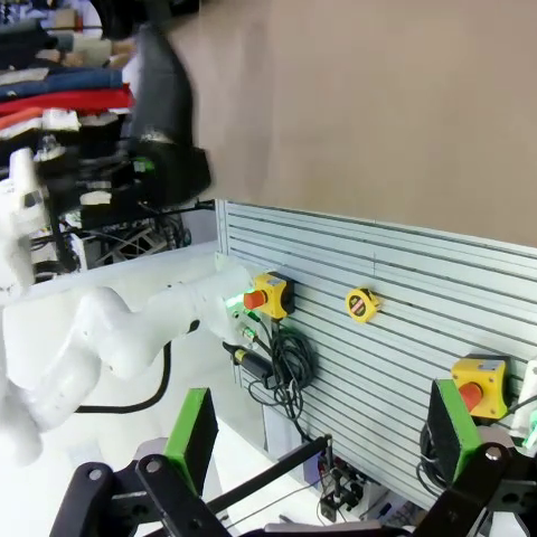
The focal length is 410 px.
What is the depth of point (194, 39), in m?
0.684
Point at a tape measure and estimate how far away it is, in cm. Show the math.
Location: (361, 302)
Endpoints: (349, 292), (373, 316)
Size in pixels = sqrt((373 - 349)**2 + (316 - 292)**2) = 34 px
True size ~ 6.1 cm
Distance = focal length * true size / size in pixels = 410 * 6.1 / 34 = 73.6 cm
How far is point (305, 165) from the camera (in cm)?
55.4
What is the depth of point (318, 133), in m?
0.523
